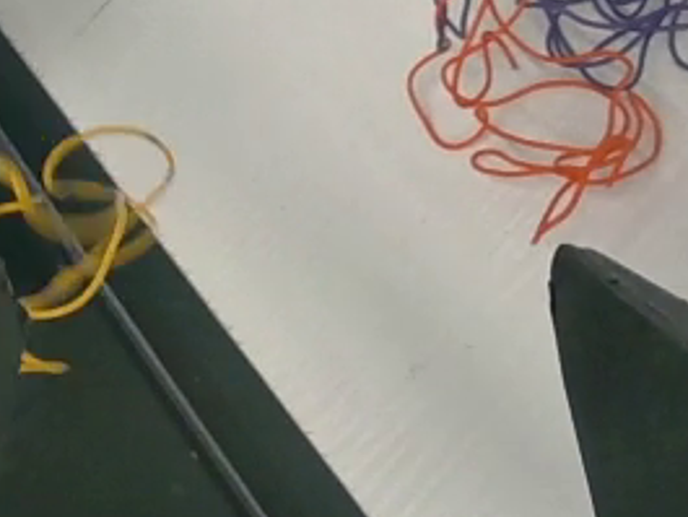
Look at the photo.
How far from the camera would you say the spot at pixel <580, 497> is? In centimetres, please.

Approximately 31.4 cm.

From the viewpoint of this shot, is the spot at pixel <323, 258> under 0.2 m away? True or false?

False.

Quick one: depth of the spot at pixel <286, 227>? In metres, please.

Its depth is about 0.379 m.

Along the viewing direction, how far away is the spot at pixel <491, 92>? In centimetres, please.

It's 35.0 cm away.

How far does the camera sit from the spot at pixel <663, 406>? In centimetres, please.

Approximately 11.1 cm.

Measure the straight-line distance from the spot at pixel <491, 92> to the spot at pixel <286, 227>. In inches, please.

The distance is about 3.6 in.

